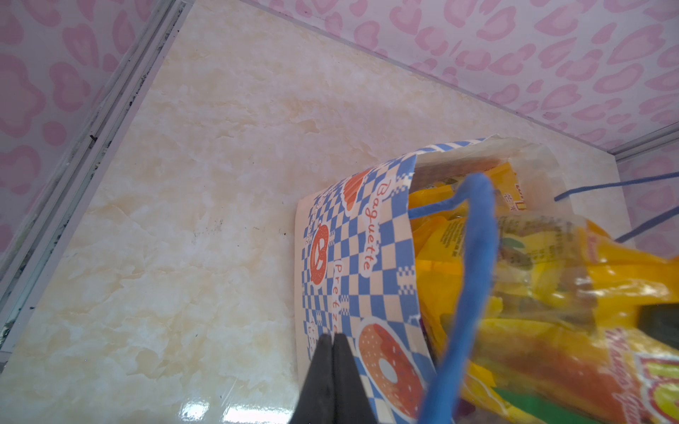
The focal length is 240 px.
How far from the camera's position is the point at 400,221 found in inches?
5.35

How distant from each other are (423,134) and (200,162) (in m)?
0.434

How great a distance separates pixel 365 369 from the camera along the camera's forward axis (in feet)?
0.509

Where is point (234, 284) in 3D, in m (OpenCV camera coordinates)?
(-0.139, 0.098, 0.340)

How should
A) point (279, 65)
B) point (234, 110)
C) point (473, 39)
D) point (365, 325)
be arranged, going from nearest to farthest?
point (365, 325) < point (234, 110) < point (279, 65) < point (473, 39)

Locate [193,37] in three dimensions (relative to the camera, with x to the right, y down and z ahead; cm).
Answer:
(-25.3, -29.9, 43.4)

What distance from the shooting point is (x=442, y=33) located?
50.4 centimetres

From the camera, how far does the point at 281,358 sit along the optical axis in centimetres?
33.0

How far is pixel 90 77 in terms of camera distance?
383mm

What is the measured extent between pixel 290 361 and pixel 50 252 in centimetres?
34.1

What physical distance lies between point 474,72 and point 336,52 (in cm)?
33.3

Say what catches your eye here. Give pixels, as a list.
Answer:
- blue cord handle [474, 257]

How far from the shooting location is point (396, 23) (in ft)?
1.650

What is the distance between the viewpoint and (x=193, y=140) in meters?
0.382

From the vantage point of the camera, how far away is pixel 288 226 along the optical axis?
0.382 m

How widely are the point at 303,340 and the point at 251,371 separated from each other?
0.273ft

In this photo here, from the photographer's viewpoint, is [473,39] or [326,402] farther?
[473,39]

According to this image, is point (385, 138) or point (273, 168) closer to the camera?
point (273, 168)
